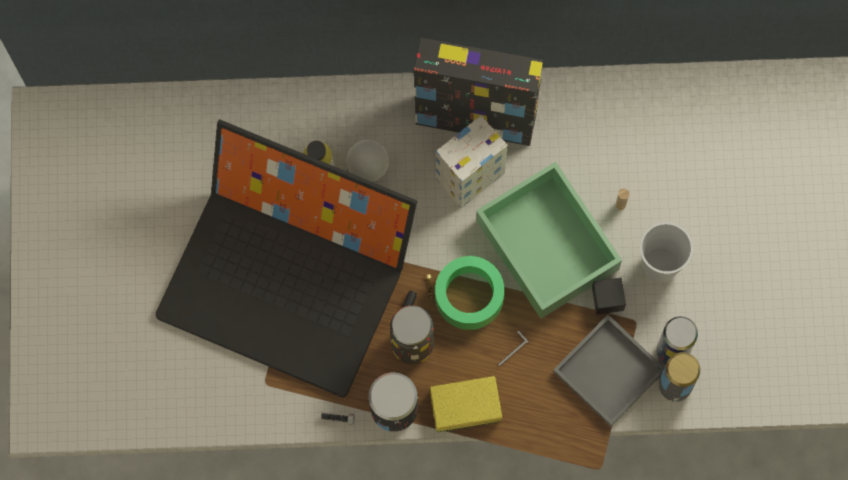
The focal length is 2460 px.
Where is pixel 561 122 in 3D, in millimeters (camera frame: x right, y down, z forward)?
(222, -189, 3963)

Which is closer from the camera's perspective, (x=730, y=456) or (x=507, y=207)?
(x=507, y=207)

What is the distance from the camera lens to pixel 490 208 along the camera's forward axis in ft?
12.709

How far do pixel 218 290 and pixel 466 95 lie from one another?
1.668 feet

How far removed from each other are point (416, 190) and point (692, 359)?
0.536 m

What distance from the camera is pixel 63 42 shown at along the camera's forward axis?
13.077 feet

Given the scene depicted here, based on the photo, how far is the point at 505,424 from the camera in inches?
151.26

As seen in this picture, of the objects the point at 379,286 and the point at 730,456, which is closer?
the point at 379,286

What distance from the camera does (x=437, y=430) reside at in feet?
12.548

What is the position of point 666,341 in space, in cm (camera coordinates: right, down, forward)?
(36.9, 15.4, 373.9)

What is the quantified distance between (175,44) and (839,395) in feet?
3.965

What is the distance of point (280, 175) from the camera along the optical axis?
3803 millimetres

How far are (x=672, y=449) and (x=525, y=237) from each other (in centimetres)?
92.7

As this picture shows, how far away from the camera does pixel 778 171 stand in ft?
12.926

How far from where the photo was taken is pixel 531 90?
3682 mm

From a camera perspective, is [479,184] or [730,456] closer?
[479,184]

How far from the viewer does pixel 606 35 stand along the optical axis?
4.047m

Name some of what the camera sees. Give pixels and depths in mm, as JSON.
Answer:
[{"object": "ball", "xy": [367, 160], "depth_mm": 3882}, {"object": "can", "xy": [679, 377], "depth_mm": 3722}]
